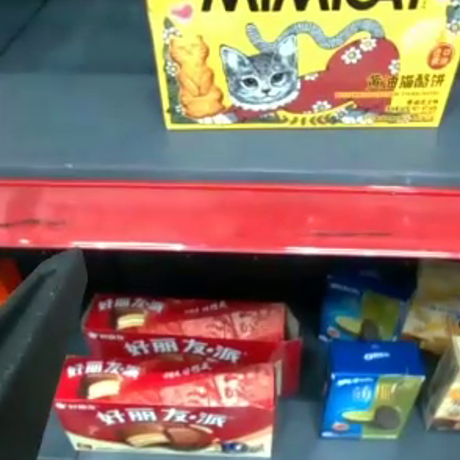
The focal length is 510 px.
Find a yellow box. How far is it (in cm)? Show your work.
Pixel: (269, 61)
Edges: (157, 64), (457, 64)
Span in pixels = 457 - 157 = 300 px
True span: about 17.3 cm
Depth = focal length * true span / span in pixels = 510 * 17.3 / 300 = 29.4 cm
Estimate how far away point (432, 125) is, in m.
0.326
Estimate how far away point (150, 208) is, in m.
0.291
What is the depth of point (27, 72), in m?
0.381
